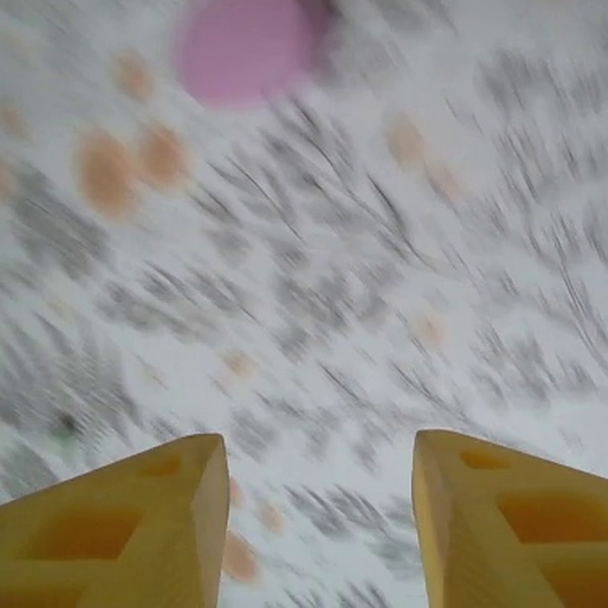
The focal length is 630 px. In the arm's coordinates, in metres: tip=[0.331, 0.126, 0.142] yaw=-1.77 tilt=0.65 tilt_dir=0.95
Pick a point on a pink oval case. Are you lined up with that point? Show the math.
Pink oval case: at (252, 36)
Spot straight below the gripper: (546, 268)
Error right in the image ~ -0.091 m
Error up in the image ~ 0.075 m
Image right, in the arm's axes = (cos(yaw), sin(yaw)) = (cos(-1.77), sin(-1.77)) = (-0.198, -0.980)
Image up, in the arm's axes = (-sin(yaw), cos(yaw)) = (0.980, -0.198)
Move = error right * image right + error up * image up = -0.091 * (-0.198, -0.980) + 0.075 * (0.980, -0.198) = (0.092, 0.074) m
Goal = tip + move = (0.331, 0.126) + (0.092, 0.074) = (0.423, 0.200) m
Length of the move = sqrt(0.092**2 + 0.074**2) = 0.118 m
Lined up (within 0.02 m)? 0.118 >= 0.02, so no
